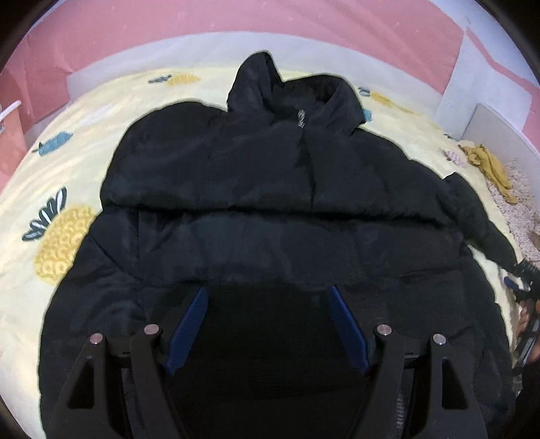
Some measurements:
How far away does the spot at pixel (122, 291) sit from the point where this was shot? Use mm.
107
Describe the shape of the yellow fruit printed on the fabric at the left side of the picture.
It is a rounded oval with a spiky leafy top, like a pineapple.
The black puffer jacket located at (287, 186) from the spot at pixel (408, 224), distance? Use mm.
140
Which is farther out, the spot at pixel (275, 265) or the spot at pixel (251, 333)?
spot at pixel (275, 265)
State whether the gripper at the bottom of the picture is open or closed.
The gripper is open.
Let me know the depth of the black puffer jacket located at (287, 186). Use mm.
165
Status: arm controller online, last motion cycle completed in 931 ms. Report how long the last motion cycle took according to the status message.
931 ms
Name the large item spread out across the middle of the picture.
It is a black jacket.
